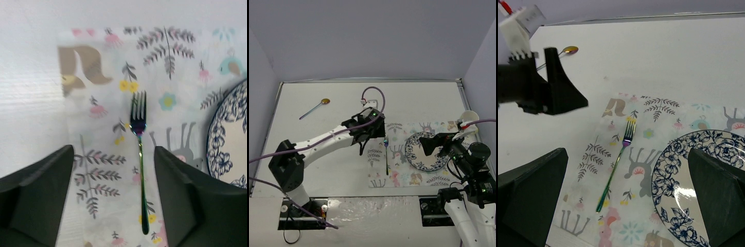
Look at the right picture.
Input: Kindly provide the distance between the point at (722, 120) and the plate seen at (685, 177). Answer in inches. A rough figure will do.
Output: Roughly 6 inches
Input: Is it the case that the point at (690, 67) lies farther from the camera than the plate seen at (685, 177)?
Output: Yes
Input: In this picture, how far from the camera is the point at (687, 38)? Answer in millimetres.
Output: Roughly 579 millimetres
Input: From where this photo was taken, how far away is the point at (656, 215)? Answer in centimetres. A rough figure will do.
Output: Roughly 37 centimetres
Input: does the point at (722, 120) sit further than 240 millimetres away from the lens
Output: Yes
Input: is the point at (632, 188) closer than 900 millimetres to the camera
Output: Yes
